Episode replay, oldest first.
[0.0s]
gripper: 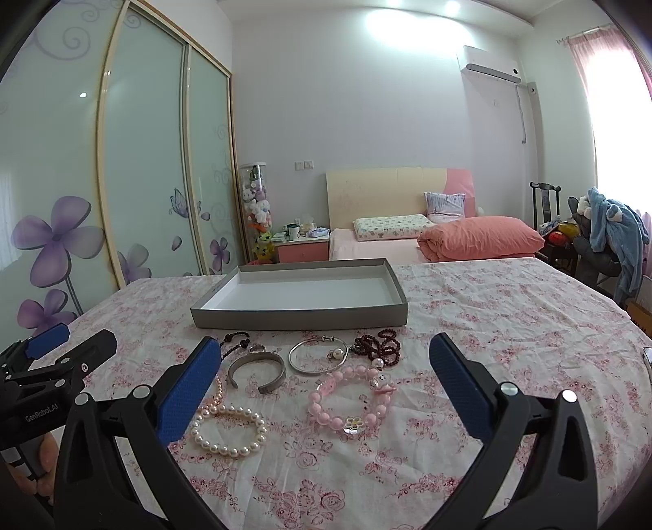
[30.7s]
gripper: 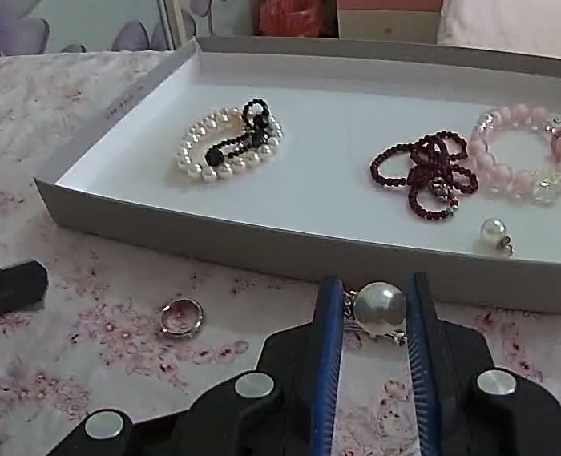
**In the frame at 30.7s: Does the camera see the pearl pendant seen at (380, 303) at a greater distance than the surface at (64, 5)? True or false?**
False.

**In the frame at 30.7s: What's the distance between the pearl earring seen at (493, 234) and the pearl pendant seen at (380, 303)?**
Somewhere around 0.12 meters.

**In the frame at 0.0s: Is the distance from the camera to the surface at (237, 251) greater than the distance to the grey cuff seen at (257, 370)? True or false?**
True.

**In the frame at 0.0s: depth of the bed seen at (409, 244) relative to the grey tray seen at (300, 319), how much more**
The gap is 1.41 meters.

